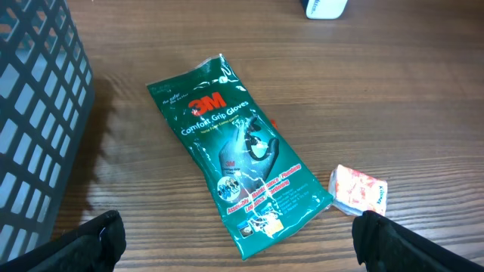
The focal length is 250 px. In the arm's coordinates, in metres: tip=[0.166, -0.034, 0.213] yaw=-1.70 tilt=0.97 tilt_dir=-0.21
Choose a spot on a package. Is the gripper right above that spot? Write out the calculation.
Package: pixel (269, 195)
Where the gripper would land: (218, 257)
Error right in the image ≈ 0.060 m
Error up in the image ≈ 0.071 m
Image right, in the arm's axes = (cos(yaw), sin(yaw)) = (cos(-1.70), sin(-1.70)) = (-0.129, -0.992)
Image up, in the arm's axes = (-sin(yaw), cos(yaw)) = (0.992, -0.129)
Move = error right × image right + error up × image up = 0.060 × (-0.129, -0.992) + 0.071 × (0.992, -0.129) = (0.063, -0.069) m
New position = tip + move = (0.166, -0.034) + (0.063, -0.069) = (0.229, -0.103) m
Length of the move = √(0.063² + (-0.069)²) = 0.093 m
Lined up (within 0.02 m)? 0.093 ≥ 0.02, so no
